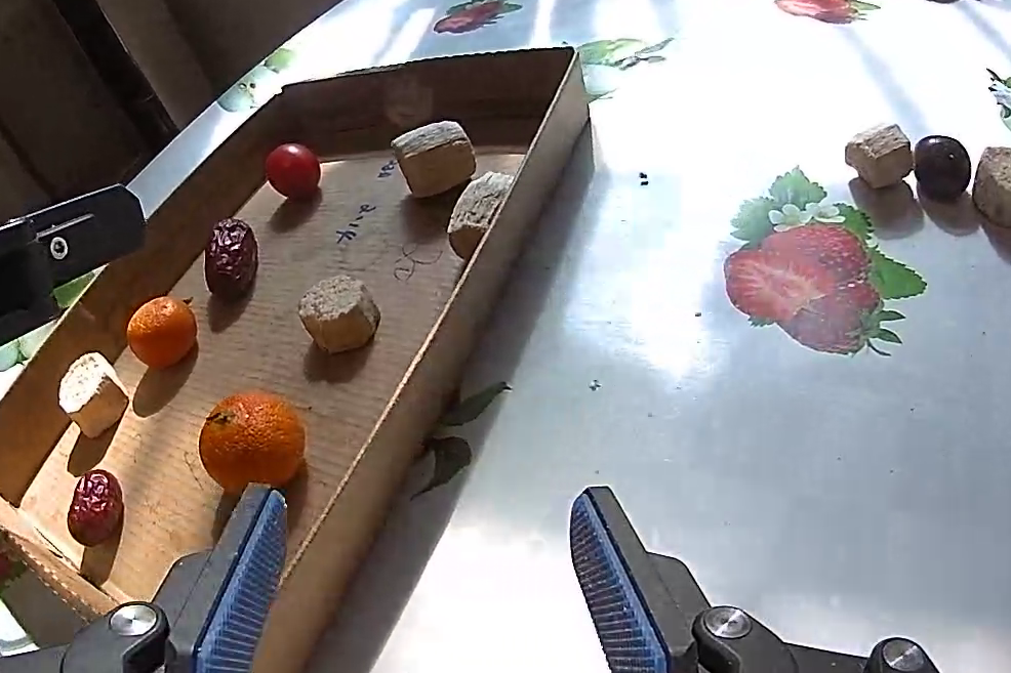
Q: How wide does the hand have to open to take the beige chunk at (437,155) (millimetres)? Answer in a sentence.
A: Edge to edge, the beige chunk at (437,155) spans 34 mm.
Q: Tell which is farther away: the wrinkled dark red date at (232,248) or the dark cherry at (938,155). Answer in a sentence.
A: Out of the wrinkled dark red date at (232,248) and the dark cherry at (938,155), the one further from the camera is the wrinkled dark red date.
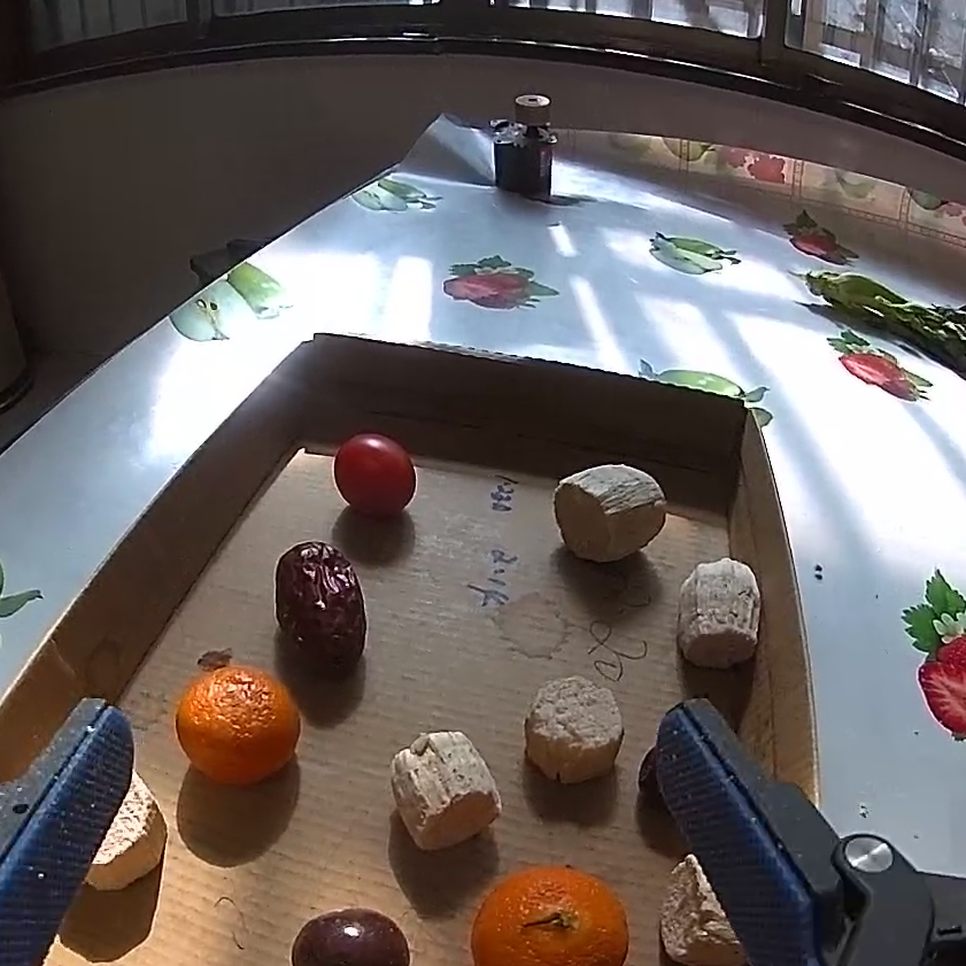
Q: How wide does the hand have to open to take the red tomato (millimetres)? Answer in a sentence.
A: Edge to edge, the red tomato spans 30 mm.
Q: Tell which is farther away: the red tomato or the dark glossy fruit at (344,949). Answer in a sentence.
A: Out of the red tomato and the dark glossy fruit at (344,949), the one further from the camera is the red tomato.
